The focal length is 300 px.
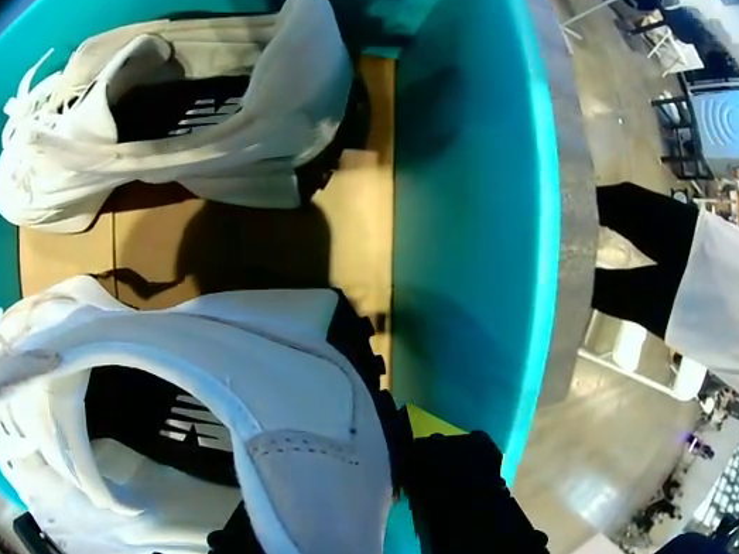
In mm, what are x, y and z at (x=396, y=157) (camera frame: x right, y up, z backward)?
(18, 82, -194)

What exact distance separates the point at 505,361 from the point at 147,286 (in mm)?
218

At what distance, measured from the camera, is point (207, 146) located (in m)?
0.09

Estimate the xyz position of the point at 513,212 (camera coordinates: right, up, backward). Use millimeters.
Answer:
(46, 21, -88)

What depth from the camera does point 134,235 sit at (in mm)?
162

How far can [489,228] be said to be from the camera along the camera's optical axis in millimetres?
101

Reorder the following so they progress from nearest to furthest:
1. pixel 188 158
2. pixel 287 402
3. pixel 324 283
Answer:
pixel 287 402, pixel 188 158, pixel 324 283

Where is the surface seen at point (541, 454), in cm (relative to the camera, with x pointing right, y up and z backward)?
(108.8, -111.4, -141.5)

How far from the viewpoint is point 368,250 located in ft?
0.66

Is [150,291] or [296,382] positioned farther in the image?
[150,291]

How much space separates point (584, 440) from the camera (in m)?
1.54

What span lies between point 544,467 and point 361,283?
2.14 m

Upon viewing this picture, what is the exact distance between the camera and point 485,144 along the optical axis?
9.9 cm

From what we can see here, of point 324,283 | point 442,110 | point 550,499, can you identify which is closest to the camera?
point 442,110

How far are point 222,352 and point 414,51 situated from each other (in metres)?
0.20

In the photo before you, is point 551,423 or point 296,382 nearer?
point 296,382

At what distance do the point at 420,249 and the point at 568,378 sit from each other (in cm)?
27.3

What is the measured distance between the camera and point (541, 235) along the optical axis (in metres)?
0.08

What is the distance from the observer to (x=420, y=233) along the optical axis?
16.2 cm

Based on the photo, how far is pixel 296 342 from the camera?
0.269ft

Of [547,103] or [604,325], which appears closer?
[547,103]

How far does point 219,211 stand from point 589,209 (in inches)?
13.61

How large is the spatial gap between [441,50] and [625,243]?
1980mm
